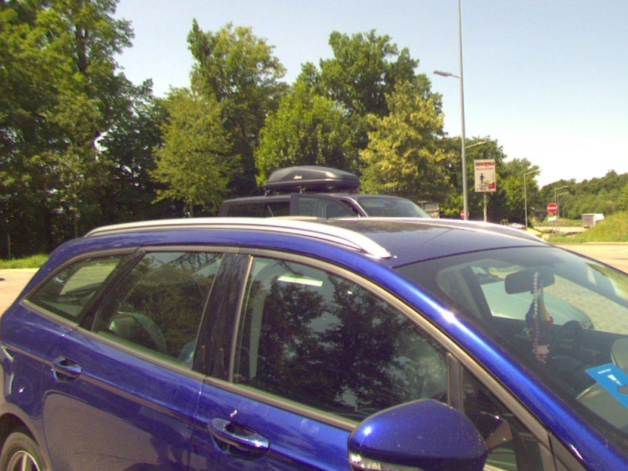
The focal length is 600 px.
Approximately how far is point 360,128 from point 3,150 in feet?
141

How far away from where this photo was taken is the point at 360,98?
231 ft

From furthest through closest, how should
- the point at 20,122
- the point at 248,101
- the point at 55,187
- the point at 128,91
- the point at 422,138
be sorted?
the point at 248,101 → the point at 128,91 → the point at 55,187 → the point at 20,122 → the point at 422,138

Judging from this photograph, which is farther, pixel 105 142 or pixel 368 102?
pixel 368 102

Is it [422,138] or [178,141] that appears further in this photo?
[178,141]

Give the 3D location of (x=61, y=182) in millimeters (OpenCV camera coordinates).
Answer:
(-12548, -2610, 31255)

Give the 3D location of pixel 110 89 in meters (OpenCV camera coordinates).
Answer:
(-12.46, -8.81, 38.00)

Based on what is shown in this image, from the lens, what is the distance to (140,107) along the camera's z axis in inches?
1732

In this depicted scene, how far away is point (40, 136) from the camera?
2812cm

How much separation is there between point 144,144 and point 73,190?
33.3 feet

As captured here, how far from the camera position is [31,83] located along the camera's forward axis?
30825mm

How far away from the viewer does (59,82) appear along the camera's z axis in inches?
1309

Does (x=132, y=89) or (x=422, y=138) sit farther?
(x=132, y=89)

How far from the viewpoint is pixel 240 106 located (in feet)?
167

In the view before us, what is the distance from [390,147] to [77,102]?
55.0 feet

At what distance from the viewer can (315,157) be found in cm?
3482

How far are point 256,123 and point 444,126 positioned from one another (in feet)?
97.1

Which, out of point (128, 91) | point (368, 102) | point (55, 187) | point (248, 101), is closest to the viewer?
point (55, 187)

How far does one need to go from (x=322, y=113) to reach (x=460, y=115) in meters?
11.7

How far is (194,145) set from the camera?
3318 cm

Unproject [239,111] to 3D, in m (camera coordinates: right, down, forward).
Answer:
(-5.34, -8.83, 44.20)

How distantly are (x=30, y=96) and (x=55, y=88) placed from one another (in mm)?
1511

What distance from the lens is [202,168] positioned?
3324cm
